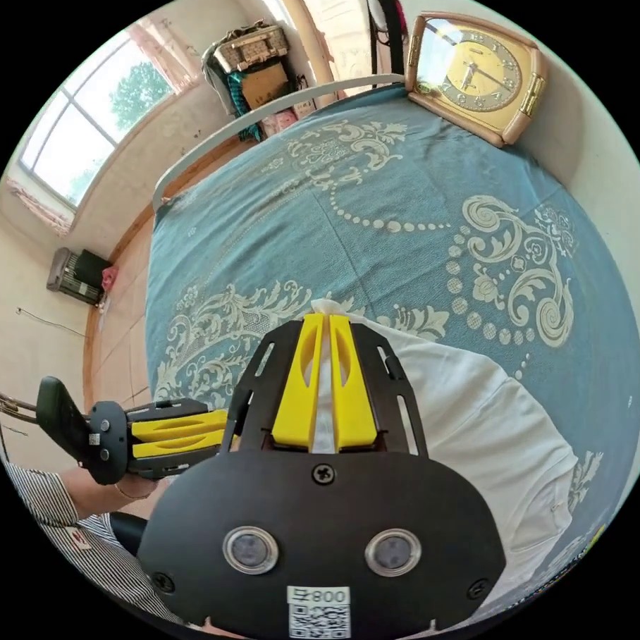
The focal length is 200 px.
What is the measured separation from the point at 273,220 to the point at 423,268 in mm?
277

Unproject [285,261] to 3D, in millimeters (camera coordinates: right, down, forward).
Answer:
(-55, -94, 307)

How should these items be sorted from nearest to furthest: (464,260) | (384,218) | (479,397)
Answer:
1. (479,397)
2. (464,260)
3. (384,218)

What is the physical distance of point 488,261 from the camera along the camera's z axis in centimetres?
21.5

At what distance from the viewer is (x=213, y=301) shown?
1.084ft

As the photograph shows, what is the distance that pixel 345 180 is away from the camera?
323 mm

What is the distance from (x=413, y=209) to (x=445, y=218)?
0.053m

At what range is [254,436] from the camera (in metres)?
0.058

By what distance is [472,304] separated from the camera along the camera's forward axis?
0.211 m

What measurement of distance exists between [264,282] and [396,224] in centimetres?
22.6

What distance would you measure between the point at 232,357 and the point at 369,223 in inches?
11.73

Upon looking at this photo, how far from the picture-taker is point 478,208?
23.5cm

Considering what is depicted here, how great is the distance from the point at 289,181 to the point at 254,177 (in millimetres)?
121

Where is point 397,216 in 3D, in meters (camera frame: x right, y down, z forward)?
(0.120, -0.162, 0.274)

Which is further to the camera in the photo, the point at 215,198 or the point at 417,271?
the point at 215,198

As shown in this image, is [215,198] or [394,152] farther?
[215,198]

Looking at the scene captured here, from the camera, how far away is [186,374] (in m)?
0.308

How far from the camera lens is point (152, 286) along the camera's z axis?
41.6 centimetres

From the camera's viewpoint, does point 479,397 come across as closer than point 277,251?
Yes

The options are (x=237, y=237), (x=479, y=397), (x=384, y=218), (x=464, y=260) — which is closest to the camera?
(x=479, y=397)

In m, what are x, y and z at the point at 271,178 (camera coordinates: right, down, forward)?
(-0.115, -0.327, 0.386)

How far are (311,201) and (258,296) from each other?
200 millimetres

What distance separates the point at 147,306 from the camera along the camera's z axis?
0.403m
